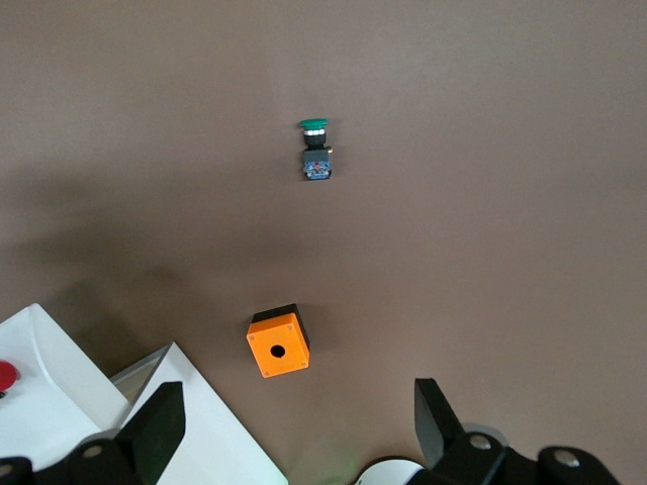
Where along the depth axis is the orange block, counting from the camera? Roughly is fine. Spell it out. Fifty-seven centimetres.
The orange block right of the gripper? Nope.
